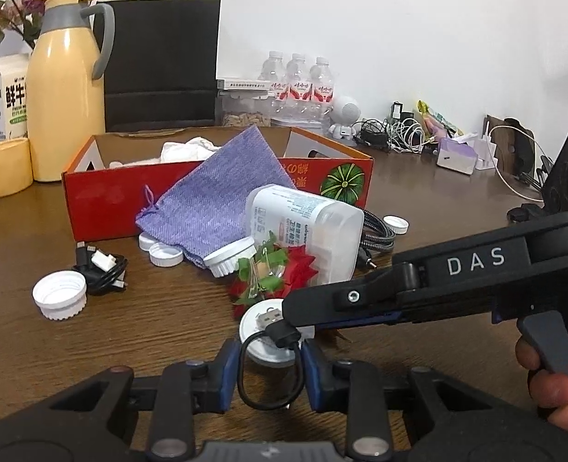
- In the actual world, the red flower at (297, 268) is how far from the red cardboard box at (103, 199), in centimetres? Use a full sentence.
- A straight line from the red flower at (297, 268) to the red cardboard box at (103, 199) would be 19.0 centimetres long.
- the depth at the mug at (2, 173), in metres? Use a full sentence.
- From where the picture was taken, the mug at (2, 173) is about 0.388 metres away.
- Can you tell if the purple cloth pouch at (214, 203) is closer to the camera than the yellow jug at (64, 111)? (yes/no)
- yes
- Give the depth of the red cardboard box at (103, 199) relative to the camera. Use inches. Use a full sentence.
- From where the picture was taken, the red cardboard box at (103, 199) is about 11.0 inches away.
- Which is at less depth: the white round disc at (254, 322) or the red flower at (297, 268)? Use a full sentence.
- The white round disc at (254, 322) and the red flower at (297, 268) differ in depth, and the closer of them is the white round disc.
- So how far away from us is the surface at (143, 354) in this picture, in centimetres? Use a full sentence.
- Along the camera's viewing axis, the surface at (143, 354) is 18.1 centimetres out.
